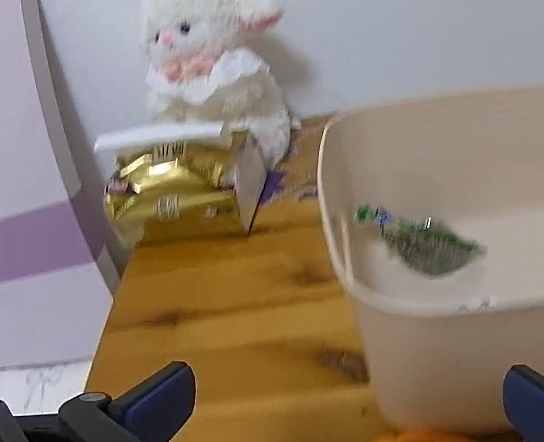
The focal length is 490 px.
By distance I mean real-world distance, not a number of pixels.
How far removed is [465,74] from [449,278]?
365 mm

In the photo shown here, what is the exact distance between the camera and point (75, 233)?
1.962 ft

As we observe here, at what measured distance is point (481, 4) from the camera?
1.727 feet

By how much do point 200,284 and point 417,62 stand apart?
0.391m

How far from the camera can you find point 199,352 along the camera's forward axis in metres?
0.333

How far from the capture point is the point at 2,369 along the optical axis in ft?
2.390

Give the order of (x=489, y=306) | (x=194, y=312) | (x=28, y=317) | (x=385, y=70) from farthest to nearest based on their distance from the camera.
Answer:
(x=28, y=317) > (x=385, y=70) > (x=194, y=312) > (x=489, y=306)

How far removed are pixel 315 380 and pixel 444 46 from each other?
0.457 metres

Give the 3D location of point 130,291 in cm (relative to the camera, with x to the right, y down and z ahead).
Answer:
(-12.4, 5.9, 41.1)

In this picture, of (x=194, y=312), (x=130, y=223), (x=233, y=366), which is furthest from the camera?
(x=130, y=223)

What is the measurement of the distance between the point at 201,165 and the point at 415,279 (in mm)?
212

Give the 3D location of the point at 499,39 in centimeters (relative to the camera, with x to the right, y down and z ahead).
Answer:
(28.1, -23.8, 54.8)

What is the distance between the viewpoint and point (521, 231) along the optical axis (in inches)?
13.50

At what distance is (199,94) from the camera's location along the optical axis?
470 mm

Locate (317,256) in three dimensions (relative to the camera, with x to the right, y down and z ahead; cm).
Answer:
(3.6, 2.8, 38.8)

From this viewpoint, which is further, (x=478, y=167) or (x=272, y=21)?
(x=272, y=21)

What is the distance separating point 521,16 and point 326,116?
28.8 cm

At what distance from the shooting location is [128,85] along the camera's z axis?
60.4cm

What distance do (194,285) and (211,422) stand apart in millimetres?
136

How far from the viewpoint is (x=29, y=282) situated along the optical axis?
2.091ft

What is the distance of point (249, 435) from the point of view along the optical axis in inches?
10.53

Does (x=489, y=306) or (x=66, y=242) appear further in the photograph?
(x=66, y=242)

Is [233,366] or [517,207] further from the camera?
[517,207]
